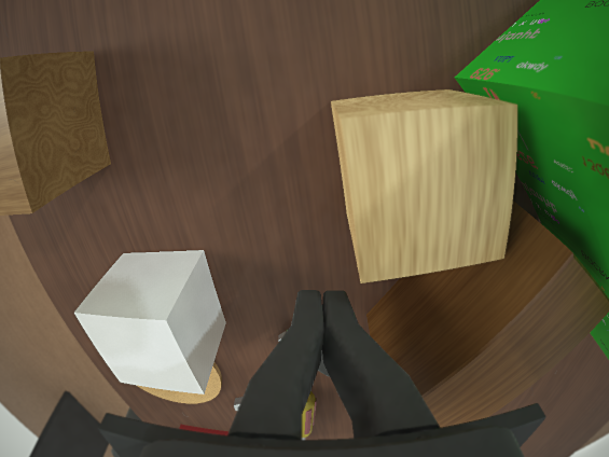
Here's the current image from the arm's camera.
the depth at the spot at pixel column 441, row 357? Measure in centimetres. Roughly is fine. That's 10 centimetres.
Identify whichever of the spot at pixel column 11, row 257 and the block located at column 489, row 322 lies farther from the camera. Looks like the spot at pixel column 11, row 257.
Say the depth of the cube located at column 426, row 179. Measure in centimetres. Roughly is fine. About 8 centimetres.
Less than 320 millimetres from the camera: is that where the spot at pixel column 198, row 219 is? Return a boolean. true
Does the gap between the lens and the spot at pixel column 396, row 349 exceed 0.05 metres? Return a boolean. true
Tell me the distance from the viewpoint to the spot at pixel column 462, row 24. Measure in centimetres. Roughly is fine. It's 9 centimetres away.
